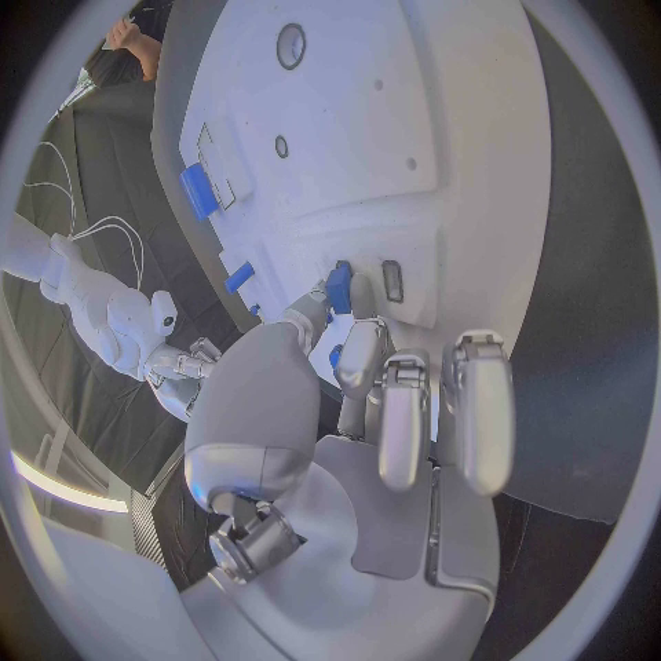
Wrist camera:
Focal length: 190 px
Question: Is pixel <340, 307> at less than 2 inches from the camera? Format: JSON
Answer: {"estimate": false}

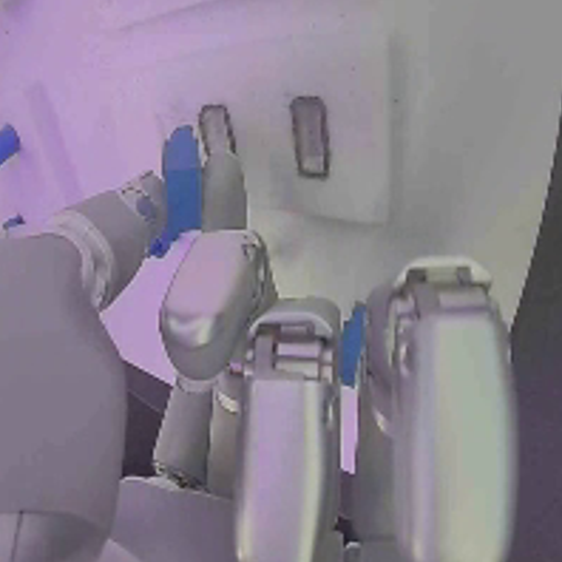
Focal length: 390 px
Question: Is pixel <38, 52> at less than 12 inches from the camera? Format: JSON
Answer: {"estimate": true}

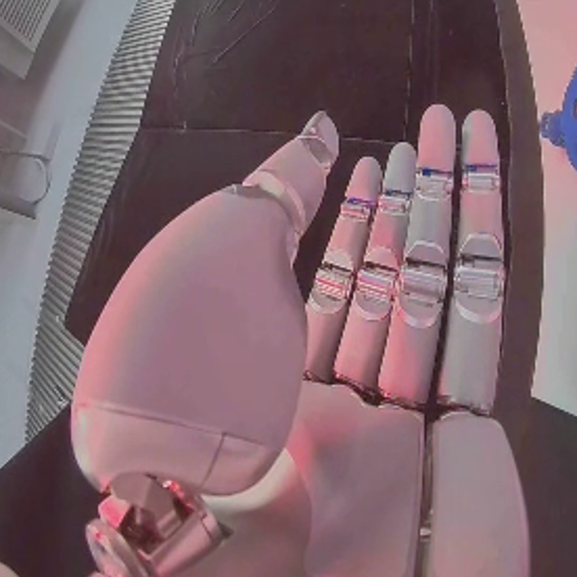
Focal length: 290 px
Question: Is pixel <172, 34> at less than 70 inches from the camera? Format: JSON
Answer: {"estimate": true}

